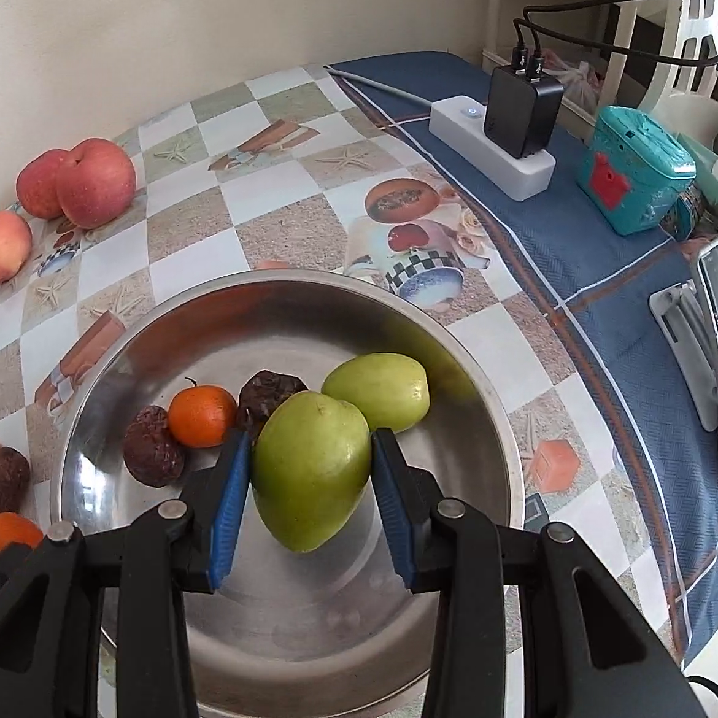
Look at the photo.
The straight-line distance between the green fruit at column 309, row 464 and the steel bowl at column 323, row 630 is 0.114 meters.
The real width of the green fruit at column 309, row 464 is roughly 0.036 meters.
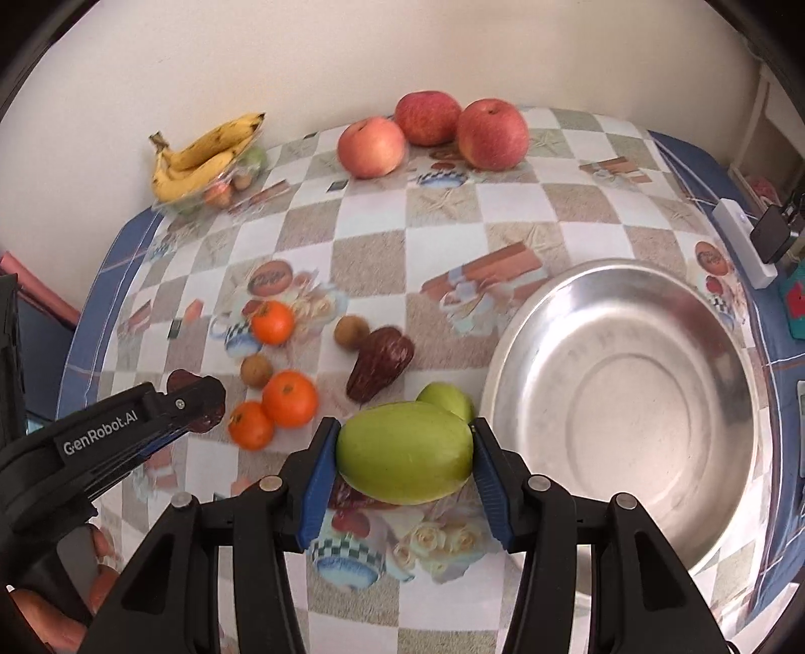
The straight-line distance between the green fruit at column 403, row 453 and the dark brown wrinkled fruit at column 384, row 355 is 0.096 meters.
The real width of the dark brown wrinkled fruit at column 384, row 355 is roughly 0.028 meters.
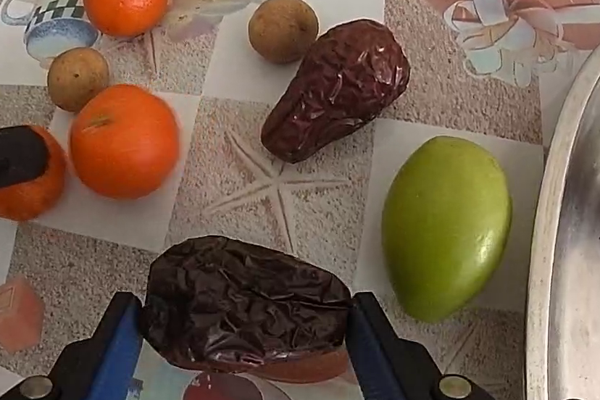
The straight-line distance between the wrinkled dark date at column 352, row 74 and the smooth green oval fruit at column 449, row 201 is 0.047 meters.
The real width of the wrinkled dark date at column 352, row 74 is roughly 0.027 meters.
